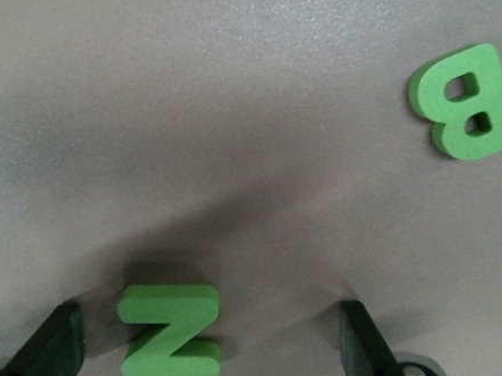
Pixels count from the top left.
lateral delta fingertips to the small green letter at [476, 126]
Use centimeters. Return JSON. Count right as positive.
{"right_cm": 8.1}
